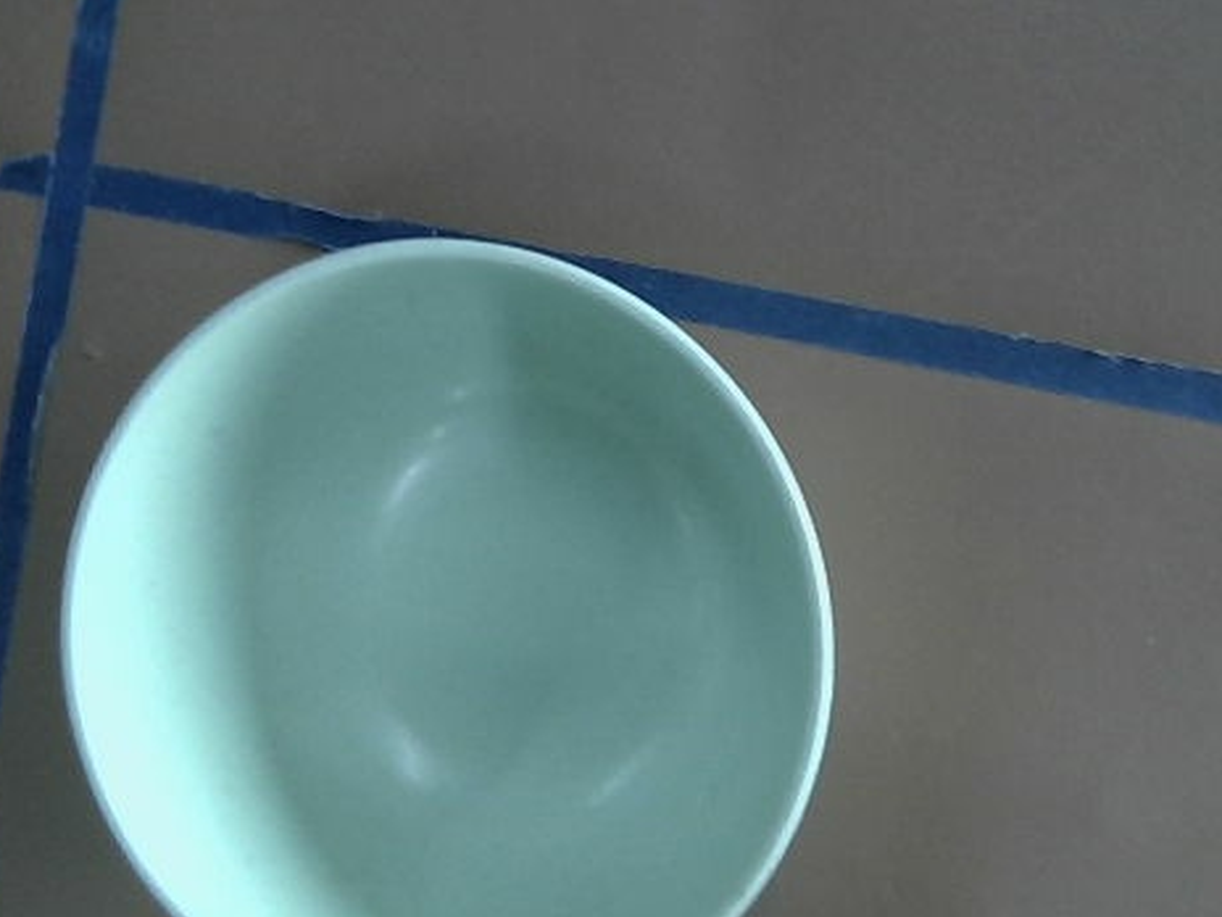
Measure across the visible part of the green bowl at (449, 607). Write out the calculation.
Actual size ≈ 13.0 cm
Edge pixels: (64, 641), (830, 641)
Apparent size = 830 - 64 = 766 px
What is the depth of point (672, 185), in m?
0.26
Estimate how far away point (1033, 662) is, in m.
0.25
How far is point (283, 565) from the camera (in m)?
0.24
